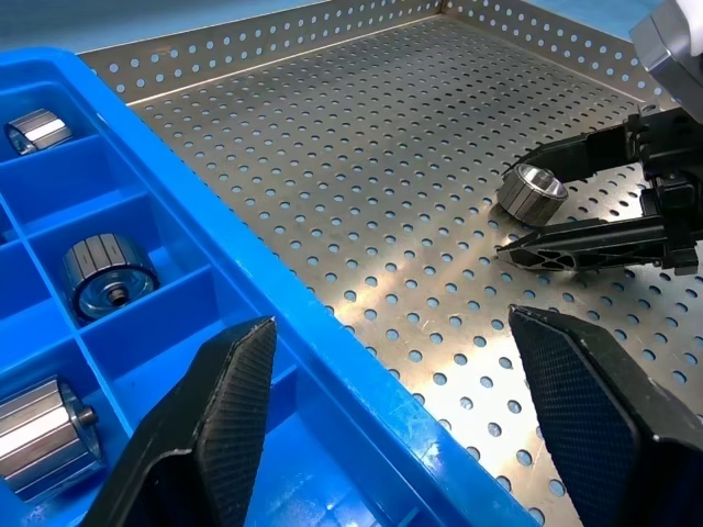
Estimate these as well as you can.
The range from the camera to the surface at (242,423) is 0.079 meters.
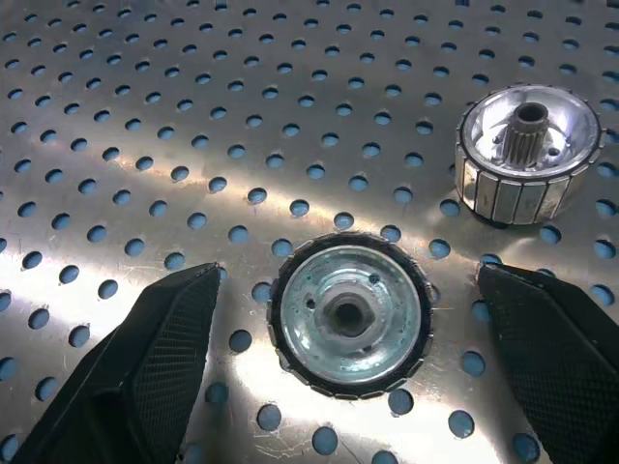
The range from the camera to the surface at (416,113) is 0.144 meters.
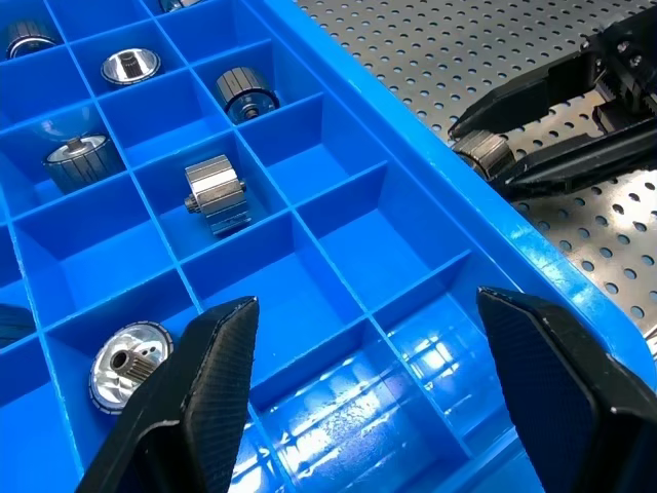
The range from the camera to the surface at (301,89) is 0.232 meters.
